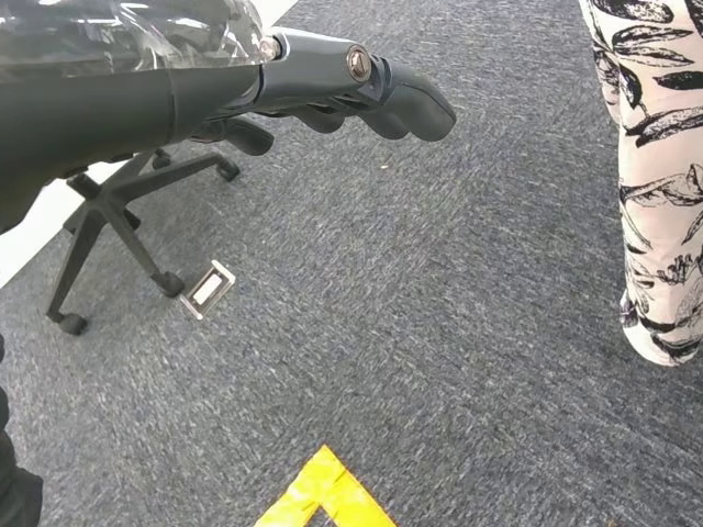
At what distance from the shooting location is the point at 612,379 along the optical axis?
1.360 feet

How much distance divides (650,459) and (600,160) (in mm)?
301

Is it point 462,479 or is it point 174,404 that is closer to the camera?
point 462,479

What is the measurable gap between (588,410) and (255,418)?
35.0 centimetres

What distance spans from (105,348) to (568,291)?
0.667 m

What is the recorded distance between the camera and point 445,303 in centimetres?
51.2

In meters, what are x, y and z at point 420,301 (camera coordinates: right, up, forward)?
(0.075, -0.042, 0.527)

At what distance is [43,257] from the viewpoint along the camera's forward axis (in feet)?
3.196

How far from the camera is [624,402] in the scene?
1.322 ft

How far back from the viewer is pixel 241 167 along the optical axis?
2.598ft

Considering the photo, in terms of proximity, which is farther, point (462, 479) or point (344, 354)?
point (344, 354)

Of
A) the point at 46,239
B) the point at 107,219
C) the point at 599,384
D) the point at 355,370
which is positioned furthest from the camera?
the point at 46,239

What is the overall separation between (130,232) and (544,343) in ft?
2.059

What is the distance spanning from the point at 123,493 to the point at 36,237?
2.281 ft

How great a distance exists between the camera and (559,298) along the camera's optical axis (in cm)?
46.6

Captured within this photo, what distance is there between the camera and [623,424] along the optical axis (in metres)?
0.395

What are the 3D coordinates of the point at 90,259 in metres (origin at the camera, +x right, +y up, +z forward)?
(-0.495, 0.007, 0.875)

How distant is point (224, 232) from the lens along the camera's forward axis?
73.2 centimetres

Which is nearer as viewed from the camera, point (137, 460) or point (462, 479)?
point (462, 479)

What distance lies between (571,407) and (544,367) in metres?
0.041

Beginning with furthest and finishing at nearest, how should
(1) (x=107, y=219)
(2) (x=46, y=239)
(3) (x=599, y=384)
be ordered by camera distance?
(2) (x=46, y=239) → (1) (x=107, y=219) → (3) (x=599, y=384)

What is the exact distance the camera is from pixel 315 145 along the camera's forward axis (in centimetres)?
72.4

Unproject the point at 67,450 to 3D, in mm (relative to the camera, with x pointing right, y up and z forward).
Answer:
(-410, -271, 665)
